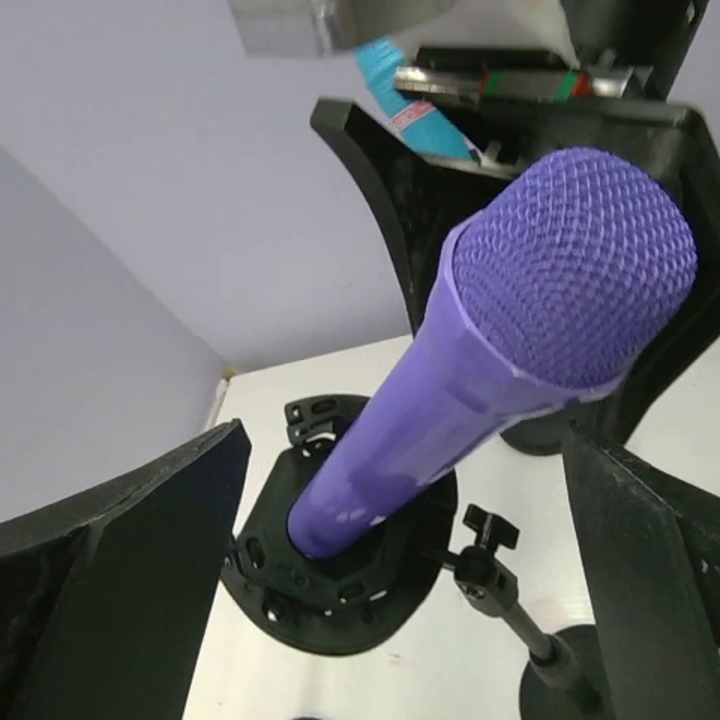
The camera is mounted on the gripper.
Horizontally speaking, is the black mount seen at [339, 606] right of the tool tip? True or false? False
